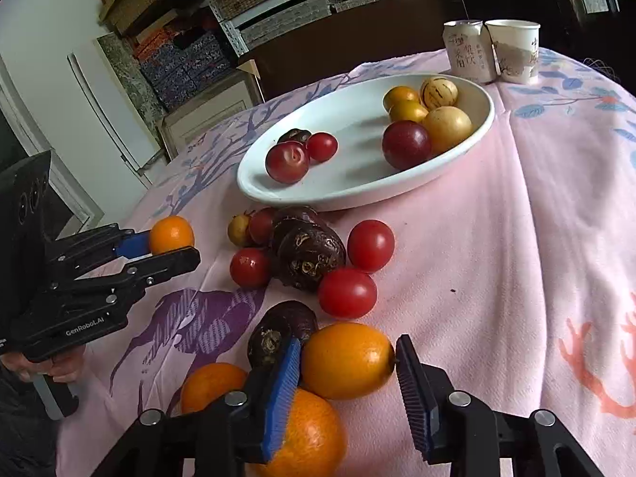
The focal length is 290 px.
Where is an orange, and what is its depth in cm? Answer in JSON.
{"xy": [313, 449], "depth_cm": 9.5}
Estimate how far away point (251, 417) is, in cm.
7.3
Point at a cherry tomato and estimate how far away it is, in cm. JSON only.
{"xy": [345, 291], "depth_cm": 15.2}
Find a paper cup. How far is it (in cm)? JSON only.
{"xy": [523, 50], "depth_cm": 23.6}
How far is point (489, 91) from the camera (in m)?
0.286
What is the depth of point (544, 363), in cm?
10.8
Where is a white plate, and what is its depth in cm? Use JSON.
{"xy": [350, 108], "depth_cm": 33.8}
